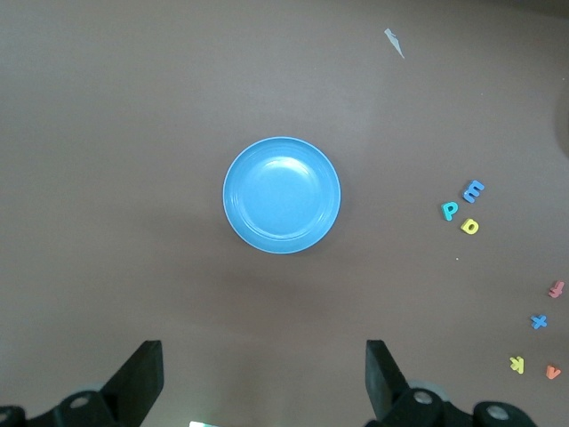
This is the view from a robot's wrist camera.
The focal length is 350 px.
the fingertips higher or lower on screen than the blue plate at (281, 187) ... lower
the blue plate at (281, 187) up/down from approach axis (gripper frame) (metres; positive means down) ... -0.076
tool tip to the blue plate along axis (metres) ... 0.438
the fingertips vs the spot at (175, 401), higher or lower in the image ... higher
